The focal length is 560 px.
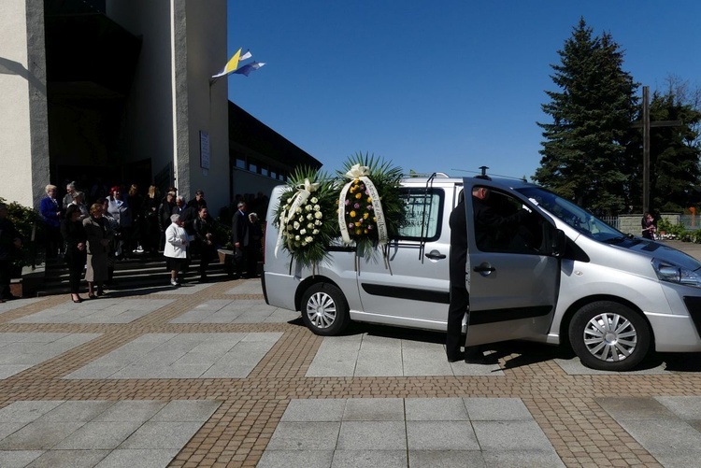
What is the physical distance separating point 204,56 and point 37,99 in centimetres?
538

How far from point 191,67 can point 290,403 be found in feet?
44.5

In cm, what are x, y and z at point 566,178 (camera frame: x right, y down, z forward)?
(1478, -377, 3794)

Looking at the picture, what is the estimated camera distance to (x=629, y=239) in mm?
6082

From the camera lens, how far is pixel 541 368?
564 centimetres

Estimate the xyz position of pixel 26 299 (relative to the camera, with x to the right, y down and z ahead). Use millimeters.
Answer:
(-6335, 1280, 10867)

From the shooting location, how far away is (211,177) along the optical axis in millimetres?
17406

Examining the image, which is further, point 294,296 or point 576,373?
point 294,296

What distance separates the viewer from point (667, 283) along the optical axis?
513 centimetres

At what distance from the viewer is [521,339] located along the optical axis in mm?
5746

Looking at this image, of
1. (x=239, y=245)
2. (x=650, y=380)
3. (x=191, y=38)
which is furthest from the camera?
(x=191, y=38)

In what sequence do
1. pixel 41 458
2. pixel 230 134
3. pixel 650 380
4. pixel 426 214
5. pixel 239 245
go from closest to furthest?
pixel 41 458, pixel 650 380, pixel 426 214, pixel 239 245, pixel 230 134

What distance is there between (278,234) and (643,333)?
4.34 m

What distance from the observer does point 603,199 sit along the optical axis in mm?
37250

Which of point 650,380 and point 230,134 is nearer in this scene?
point 650,380

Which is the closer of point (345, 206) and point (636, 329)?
point (636, 329)

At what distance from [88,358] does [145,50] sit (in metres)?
13.3

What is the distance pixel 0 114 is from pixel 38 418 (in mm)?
10876

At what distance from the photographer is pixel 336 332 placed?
23.0 feet

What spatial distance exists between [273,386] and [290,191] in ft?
9.07

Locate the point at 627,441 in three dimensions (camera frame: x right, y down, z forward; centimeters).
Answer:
(192, 144, 384)

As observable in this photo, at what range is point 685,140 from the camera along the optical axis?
43.5 meters

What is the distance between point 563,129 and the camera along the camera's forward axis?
38812 millimetres
